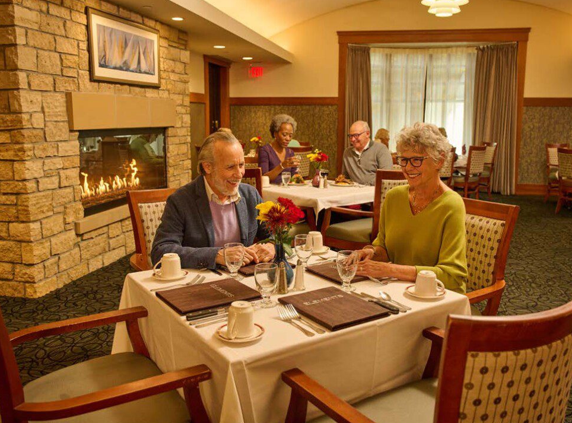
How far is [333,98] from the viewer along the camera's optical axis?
9.54 meters

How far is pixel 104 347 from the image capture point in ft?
9.65

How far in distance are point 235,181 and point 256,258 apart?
16.7 inches

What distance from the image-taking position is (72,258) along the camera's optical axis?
161 inches

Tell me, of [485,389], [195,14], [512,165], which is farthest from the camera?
[512,165]

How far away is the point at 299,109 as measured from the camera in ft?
31.9

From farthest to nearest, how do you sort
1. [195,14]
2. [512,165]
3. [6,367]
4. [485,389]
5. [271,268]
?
1. [512,165]
2. [195,14]
3. [271,268]
4. [6,367]
5. [485,389]

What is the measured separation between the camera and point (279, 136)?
16.8ft

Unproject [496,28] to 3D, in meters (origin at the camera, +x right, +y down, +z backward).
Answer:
(3.83, -3.32, -8.85)

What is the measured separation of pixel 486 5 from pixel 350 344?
9092 mm

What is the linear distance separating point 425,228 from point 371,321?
0.75m

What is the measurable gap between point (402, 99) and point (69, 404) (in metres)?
9.45

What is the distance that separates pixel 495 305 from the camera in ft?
7.12

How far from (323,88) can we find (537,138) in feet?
13.5

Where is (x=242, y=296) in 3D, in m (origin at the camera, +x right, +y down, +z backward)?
(-0.15, 0.30, -1.71)

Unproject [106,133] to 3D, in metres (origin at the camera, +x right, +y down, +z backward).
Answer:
(-1.69, -0.73, -4.61)

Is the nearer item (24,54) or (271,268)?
(271,268)

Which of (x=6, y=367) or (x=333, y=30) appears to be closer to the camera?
(x=6, y=367)

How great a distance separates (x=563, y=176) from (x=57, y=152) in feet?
21.9

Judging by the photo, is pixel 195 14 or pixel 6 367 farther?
pixel 195 14

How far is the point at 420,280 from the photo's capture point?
5.68ft

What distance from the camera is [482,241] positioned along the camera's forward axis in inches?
92.4

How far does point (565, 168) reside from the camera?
6995mm
